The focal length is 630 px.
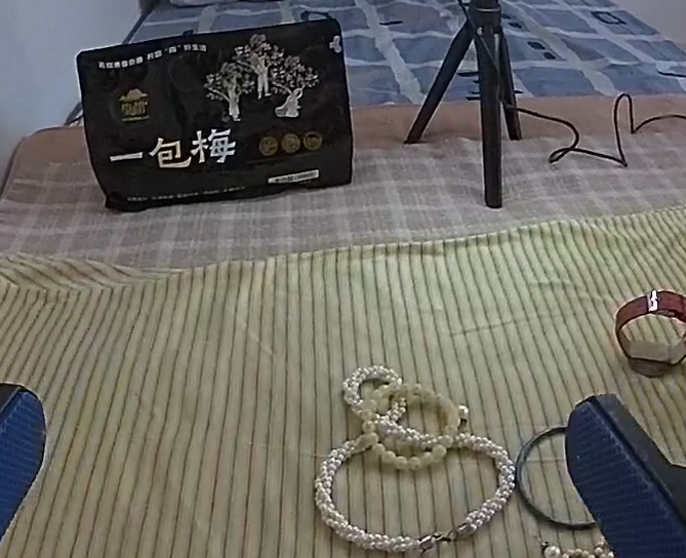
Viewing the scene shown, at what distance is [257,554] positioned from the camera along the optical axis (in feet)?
0.993

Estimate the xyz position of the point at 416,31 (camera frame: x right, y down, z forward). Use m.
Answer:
(0.127, -0.408, 0.989)

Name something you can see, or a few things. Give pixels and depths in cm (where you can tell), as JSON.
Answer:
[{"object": "black snack bag", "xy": [218, 115], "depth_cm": 52.9}, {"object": "red-strap watch", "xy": [659, 332], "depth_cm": 41.7}, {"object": "dark bangle", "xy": [537, 474]}, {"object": "large pearl necklace", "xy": [404, 495]}]

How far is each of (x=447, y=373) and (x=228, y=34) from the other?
1.080 ft

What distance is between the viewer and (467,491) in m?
0.331

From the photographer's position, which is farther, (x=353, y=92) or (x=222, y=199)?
(x=353, y=92)

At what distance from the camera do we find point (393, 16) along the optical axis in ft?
3.465

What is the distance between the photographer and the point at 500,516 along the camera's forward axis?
318mm

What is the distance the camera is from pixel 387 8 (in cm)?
109.5

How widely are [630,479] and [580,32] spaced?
1.118 m

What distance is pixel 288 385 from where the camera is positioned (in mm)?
392

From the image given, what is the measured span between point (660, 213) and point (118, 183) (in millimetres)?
495

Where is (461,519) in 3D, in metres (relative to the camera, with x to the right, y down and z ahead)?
(0.065, 0.130, 0.319)

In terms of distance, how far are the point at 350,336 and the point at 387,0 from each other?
0.934m

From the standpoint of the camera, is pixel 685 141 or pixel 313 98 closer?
pixel 313 98

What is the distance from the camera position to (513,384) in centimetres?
38.7

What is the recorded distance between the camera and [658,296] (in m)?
0.370

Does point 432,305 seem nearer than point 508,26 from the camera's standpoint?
Yes
